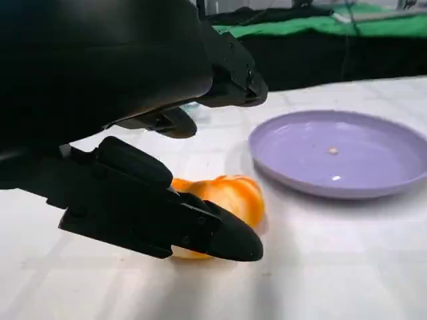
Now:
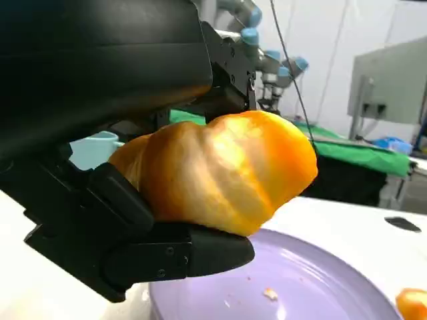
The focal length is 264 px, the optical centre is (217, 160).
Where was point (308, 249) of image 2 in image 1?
[361, 118]
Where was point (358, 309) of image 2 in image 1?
[404, 148]
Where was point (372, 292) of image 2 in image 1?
[415, 135]
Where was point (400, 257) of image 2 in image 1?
out of view
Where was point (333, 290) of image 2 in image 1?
[383, 141]
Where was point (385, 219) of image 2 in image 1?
out of view
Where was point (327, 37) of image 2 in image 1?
out of view
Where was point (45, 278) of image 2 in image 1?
[181, 166]
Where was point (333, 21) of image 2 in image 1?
out of view
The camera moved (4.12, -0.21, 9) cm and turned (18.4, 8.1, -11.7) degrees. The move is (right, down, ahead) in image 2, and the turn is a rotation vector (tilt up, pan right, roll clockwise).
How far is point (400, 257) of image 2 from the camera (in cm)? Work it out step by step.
Match in image 1: out of view, so can't triangulate
Estimated depth ≈ 35.0 cm
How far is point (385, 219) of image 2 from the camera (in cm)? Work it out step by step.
Match in image 1: out of view, so can't triangulate
Estimated depth ≈ 49.3 cm
